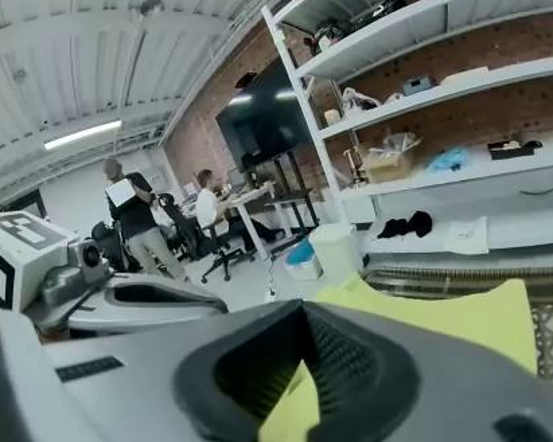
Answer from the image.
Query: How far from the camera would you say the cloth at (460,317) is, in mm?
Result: 193 mm
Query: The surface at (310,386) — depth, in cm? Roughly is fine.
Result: 22 cm
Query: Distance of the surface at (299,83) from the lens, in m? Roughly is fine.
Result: 1.09 m
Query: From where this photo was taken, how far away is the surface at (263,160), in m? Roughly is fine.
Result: 1.91 m
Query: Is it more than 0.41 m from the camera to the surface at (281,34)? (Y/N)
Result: Y
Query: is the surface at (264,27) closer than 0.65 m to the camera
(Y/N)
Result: N
